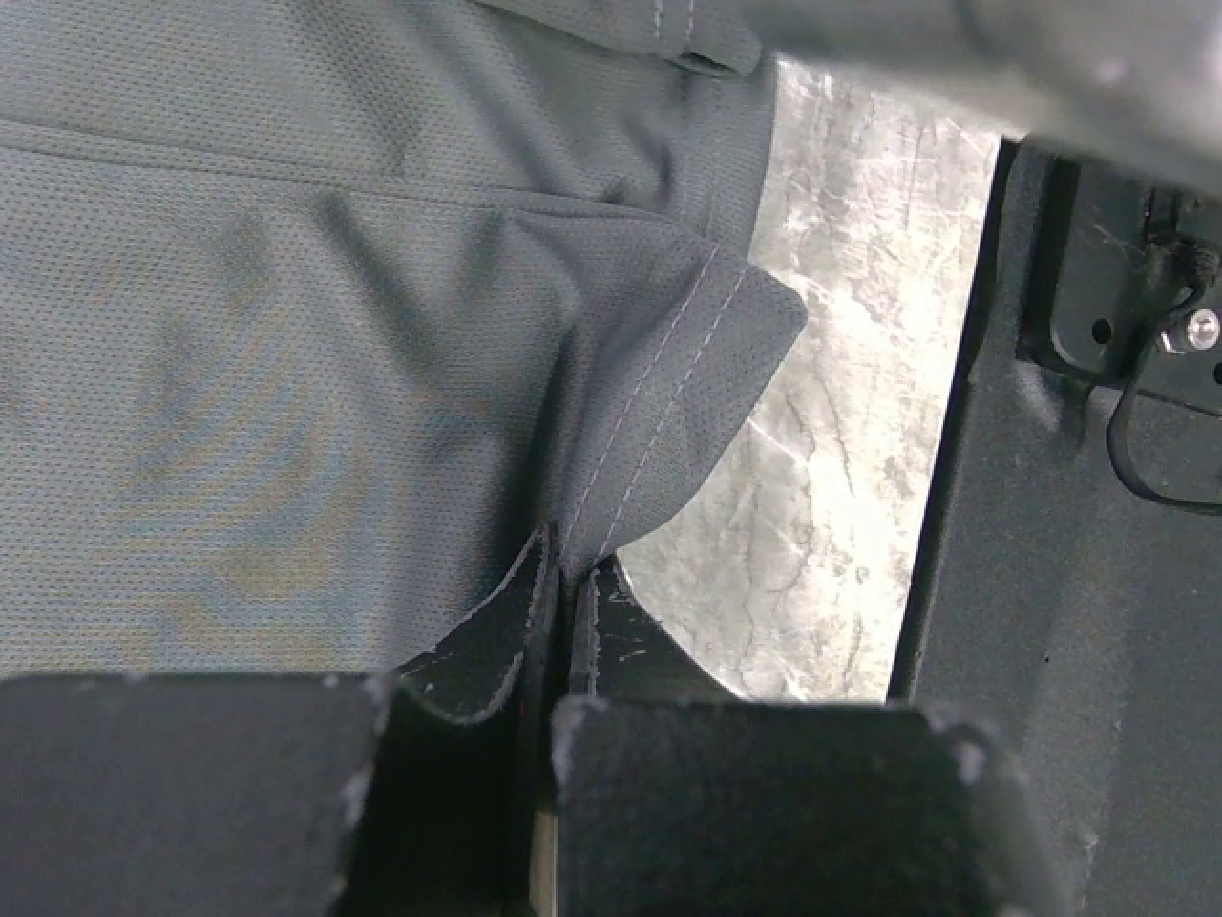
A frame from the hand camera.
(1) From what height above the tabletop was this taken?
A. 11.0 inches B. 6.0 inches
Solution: B.
